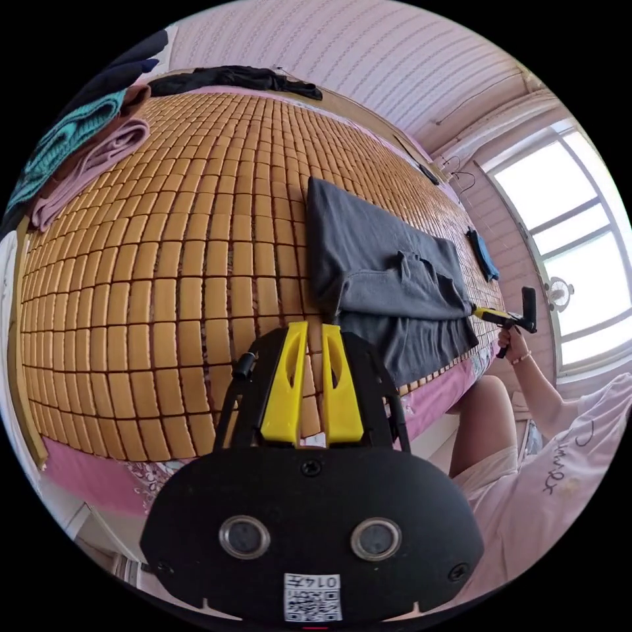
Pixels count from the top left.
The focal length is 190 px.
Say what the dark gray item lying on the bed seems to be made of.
It seems to be made of soft fabric.

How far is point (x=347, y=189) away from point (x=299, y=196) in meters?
about 0.125 meters

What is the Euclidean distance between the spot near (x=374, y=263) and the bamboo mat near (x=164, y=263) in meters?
about 0.256 meters

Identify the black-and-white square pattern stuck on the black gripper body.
It is a QR code on a label.

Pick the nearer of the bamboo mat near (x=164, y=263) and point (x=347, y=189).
the bamboo mat near (x=164, y=263)

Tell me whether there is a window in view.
Yes, on the right.

